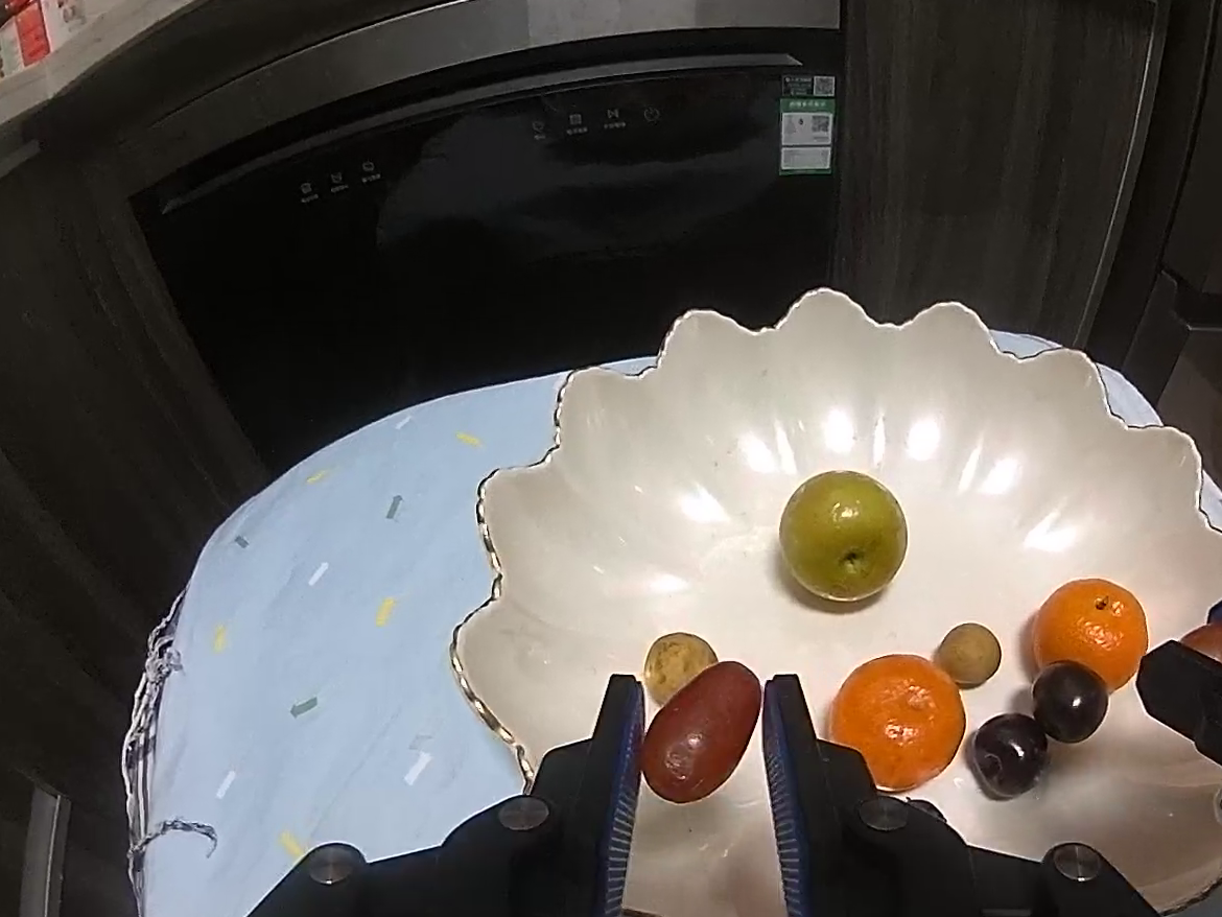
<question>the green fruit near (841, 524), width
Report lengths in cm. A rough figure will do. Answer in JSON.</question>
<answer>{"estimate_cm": 5}</answer>
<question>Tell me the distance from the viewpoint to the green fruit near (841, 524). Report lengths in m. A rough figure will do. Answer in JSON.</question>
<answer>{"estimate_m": 0.22}</answer>
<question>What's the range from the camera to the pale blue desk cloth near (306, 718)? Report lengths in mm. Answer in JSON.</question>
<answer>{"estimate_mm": 224}</answer>
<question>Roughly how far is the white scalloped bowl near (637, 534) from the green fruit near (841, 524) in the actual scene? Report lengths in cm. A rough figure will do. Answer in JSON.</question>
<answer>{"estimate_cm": 8}</answer>
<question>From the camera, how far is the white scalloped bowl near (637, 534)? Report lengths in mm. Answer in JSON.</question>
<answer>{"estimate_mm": 254}</answer>
